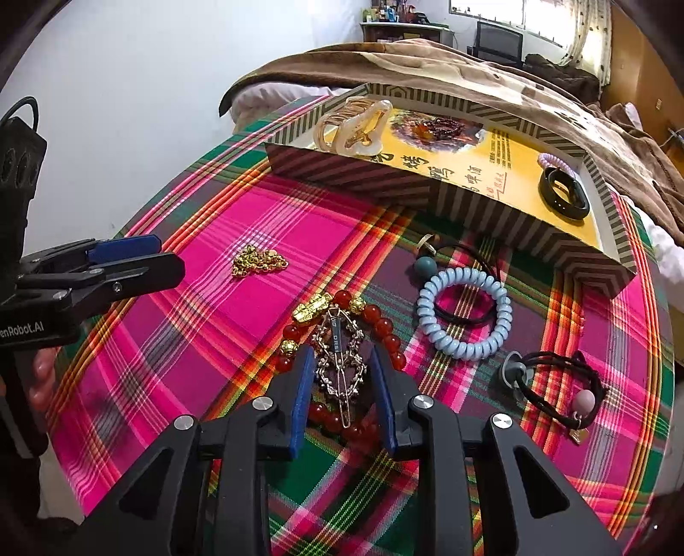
[INFO] the teal bead seen at (426,265) depth (from camera): 14.4 cm
[INFO] farther from lens, the striped box lid seen at (470,205) or point (420,411): The striped box lid seen at (470,205)
[INFO] the silver hair clip seen at (342,377) distance to camera: 12.1 cm
[INFO] est. distance the striped box lid seen at (470,205) to the teal bead seen at (426,265): 5.4 cm
[INFO] viewer distance to point (384,414): 8.0 cm
